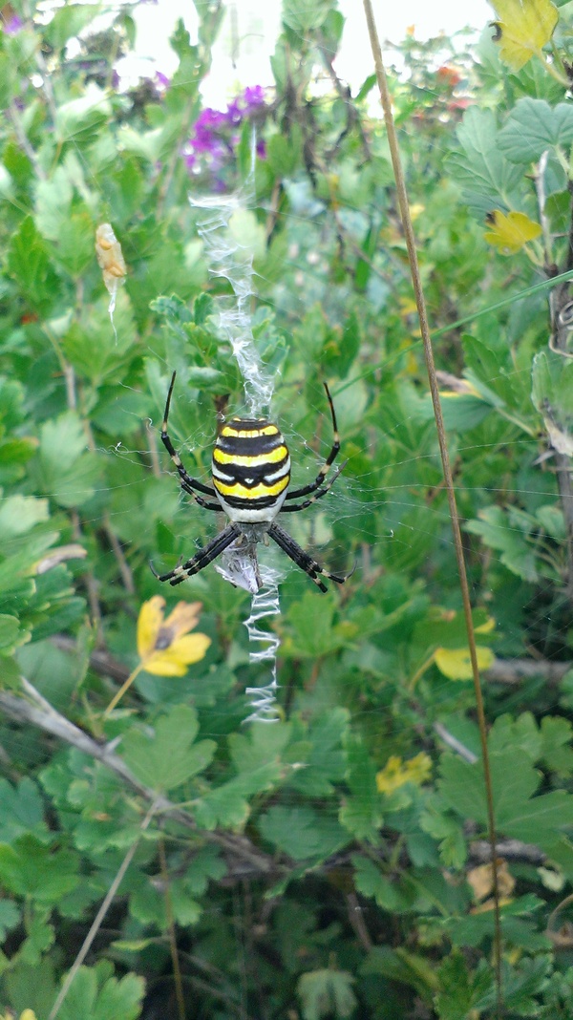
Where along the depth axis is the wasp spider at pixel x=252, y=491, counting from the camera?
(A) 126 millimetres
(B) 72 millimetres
A
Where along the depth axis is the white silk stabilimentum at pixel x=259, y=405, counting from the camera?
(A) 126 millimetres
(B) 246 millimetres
A
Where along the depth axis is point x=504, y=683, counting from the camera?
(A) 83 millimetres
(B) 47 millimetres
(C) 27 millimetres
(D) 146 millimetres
D
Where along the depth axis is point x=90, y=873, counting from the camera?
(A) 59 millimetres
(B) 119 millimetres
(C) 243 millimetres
B
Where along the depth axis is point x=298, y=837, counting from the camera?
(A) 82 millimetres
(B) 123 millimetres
B
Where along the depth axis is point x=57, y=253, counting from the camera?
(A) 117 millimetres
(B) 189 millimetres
A
